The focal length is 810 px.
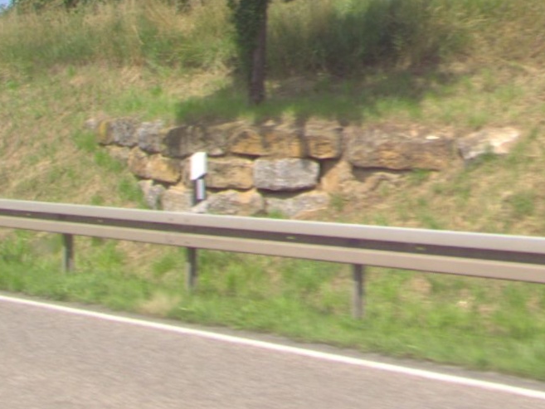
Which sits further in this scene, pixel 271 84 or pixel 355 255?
pixel 271 84

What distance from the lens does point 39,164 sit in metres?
14.5

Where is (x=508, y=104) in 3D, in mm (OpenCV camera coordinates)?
(2966, -1196, 9963)

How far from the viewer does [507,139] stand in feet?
30.5

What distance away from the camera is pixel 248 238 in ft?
24.2

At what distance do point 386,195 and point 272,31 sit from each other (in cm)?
498

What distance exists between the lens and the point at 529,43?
10677 mm

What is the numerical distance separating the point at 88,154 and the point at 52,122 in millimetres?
2202

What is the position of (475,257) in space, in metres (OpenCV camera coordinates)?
(1.46, 0.38, 5.79)

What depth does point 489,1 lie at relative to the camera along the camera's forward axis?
460 inches

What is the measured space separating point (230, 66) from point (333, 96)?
3275 millimetres

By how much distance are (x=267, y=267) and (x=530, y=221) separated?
2947 millimetres

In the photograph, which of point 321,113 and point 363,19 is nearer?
point 321,113

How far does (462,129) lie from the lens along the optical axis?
957 centimetres

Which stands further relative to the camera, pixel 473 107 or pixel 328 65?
pixel 328 65

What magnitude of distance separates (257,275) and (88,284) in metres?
1.71

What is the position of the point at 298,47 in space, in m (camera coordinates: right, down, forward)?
(0.42, -2.42, 13.22)

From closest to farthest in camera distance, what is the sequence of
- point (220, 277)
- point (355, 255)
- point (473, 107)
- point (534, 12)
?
point (355, 255) < point (220, 277) < point (473, 107) < point (534, 12)

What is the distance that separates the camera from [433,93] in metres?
10.9

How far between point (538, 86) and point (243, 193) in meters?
4.02

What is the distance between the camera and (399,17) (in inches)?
484

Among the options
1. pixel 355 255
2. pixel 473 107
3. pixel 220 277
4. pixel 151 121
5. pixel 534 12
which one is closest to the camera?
pixel 355 255

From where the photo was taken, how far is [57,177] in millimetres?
13692
